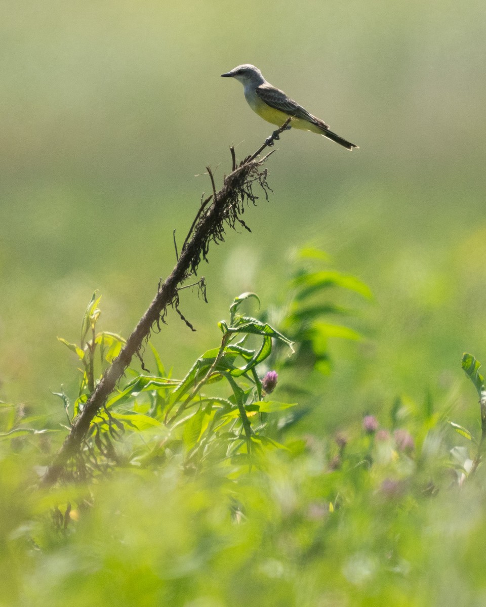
The z-distance from the camera to the green leaf at (327, 281) is 6 ft.
Measured end to end, the dead branch is approximately 2 ft.
